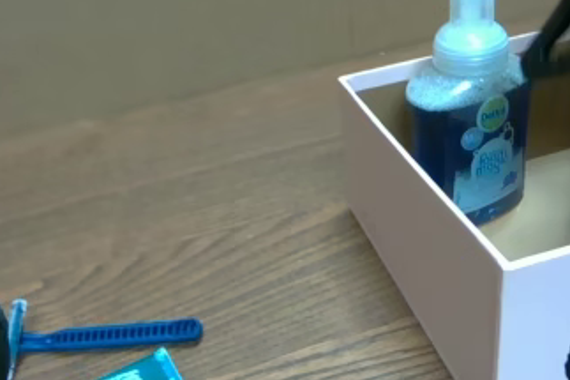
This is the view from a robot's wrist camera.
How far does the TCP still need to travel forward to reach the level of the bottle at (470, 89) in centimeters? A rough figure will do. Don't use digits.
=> twenty-two centimetres
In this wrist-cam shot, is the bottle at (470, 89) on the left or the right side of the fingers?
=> right
